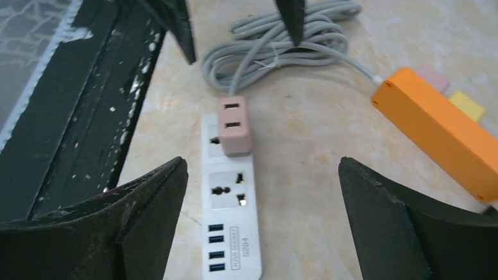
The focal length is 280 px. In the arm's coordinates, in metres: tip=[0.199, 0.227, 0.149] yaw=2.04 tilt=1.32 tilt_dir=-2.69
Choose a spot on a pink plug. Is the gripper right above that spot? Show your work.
Pink plug: at (233, 119)
Spot straight below the gripper: (258, 203)
Error right in the picture ≈ -0.023 m
Error up in the picture ≈ 0.059 m
Picture right, in the arm's axes = (cos(yaw), sin(yaw)) = (cos(2.04), sin(2.04)) = (-0.452, 0.892)
Picture up, in the arm's axes = (-sin(yaw), cos(yaw)) = (-0.892, -0.452)
Move = error right × picture right + error up × picture up = -0.023 × (-0.452, 0.892) + 0.059 × (-0.892, -0.452) = (-0.042, -0.047) m
Goal = tip + move = (0.199, 0.227) + (-0.042, -0.047) = (0.157, 0.180) m
Distance to move = √((-0.042)² + (-0.047)²) = 0.063 m
Lined up (within 0.02 m)? 0.063 ≥ 0.02, so no
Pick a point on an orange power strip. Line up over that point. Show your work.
Orange power strip: at (488, 170)
Spot straight below the gripper: (258, 203)
Error right in the picture ≈ 0.213 m
Error up in the picture ≈ 0.029 m
Picture right, in the arm's axes = (cos(yaw), sin(yaw)) = (cos(2.04), sin(2.04)) = (-0.452, 0.892)
Picture up, in the arm's axes = (-sin(yaw), cos(yaw)) = (-0.892, -0.452)
Move = error right × picture right + error up × picture up = 0.213 × (-0.452, 0.892) + 0.029 × (-0.892, -0.452) = (-0.122, 0.177) m
Goal = tip + move = (0.199, 0.227) + (-0.122, 0.177) = (0.077, 0.404) m
Distance to move = √((-0.122)² + 0.177²) = 0.215 m
Already lined up (within 0.02 m)? 0.215 ≥ 0.02, so no
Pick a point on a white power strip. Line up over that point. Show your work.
White power strip: at (231, 248)
Spot straight below the gripper: (258, 203)
Error right in the picture ≈ -0.021 m
Error up in the picture ≈ -0.037 m
Picture right, in the arm's axes = (cos(yaw), sin(yaw)) = (cos(2.04), sin(2.04)) = (-0.452, 0.892)
Picture up, in the arm's axes = (-sin(yaw), cos(yaw)) = (-0.892, -0.452)
Move = error right × picture right + error up × picture up = -0.021 × (-0.452, 0.892) + (-0.037) × (-0.892, -0.452) = (0.042, -0.002) m
Goal = tip + move = (0.199, 0.227) + (0.042, -0.002) = (0.241, 0.225) m
Distance to move = √(0.042² + (-0.002)²) = 0.042 m
Already lined up (within 0.02 m)? 0.042 ≥ 0.02, so no
